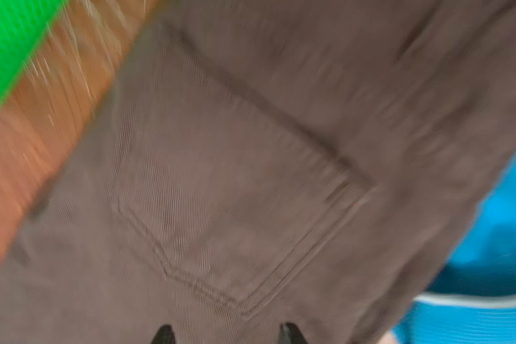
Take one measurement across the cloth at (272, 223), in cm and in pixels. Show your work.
Actual size ≈ 22.5 cm
Edge pixels: (97, 113), (407, 308)
Size in pixels = sqrt((407 - 97)^2 + (308 - 113)^2) = 366 px
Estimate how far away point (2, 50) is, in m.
0.228
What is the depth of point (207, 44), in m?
0.204
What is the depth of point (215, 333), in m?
0.224
